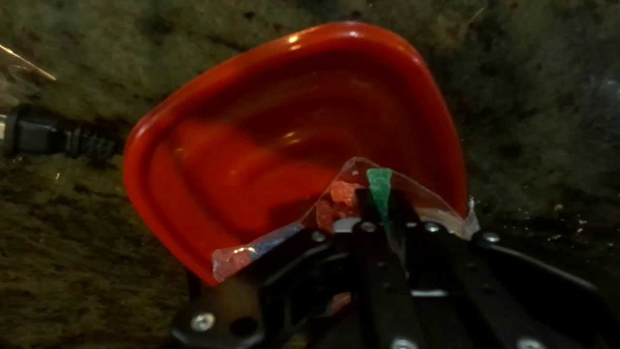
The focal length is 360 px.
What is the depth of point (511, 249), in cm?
11.2
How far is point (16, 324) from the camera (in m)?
0.243
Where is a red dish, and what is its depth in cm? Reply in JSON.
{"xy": [323, 98], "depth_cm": 15.3}
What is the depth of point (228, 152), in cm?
16.5
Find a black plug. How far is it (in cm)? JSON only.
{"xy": [37, 132], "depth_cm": 14.0}
